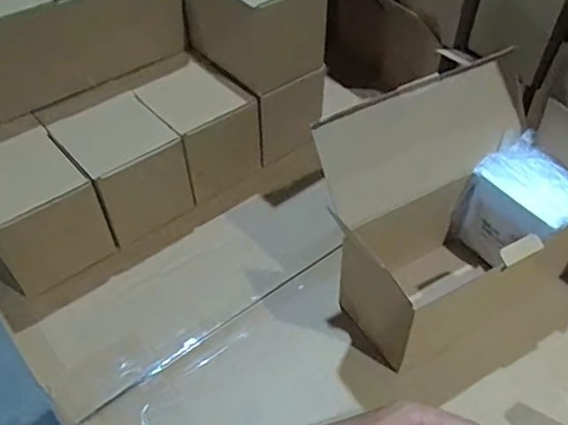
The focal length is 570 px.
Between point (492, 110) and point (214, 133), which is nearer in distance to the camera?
point (492, 110)

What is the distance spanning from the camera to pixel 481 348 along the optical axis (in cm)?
48.4

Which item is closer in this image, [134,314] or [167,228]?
[134,314]

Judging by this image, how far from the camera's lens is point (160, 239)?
588 mm

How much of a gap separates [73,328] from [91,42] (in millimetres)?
389

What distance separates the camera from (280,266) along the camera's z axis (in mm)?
551

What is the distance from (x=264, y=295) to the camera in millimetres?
530

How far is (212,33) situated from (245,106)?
0.292 ft

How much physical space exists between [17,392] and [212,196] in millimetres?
861

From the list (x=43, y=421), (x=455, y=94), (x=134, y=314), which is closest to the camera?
(x=455, y=94)

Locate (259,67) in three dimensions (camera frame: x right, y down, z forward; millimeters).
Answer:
(-24, -146, 582)

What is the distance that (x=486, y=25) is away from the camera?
591mm

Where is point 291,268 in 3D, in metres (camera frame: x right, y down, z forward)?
(0.007, 0.055, 0.551)

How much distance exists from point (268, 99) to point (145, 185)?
157mm

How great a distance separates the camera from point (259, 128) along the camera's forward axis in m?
0.615

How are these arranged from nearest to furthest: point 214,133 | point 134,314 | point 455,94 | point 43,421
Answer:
point 455,94
point 134,314
point 214,133
point 43,421

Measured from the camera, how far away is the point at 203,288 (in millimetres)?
530

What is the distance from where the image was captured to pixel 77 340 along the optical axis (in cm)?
49.3

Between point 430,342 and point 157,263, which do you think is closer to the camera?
point 430,342

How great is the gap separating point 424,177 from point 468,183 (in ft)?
0.204

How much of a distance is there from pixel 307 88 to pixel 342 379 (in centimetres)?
31.8

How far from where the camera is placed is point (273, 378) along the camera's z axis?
465 millimetres

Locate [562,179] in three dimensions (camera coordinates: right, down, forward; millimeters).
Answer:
(240, -28, 485)
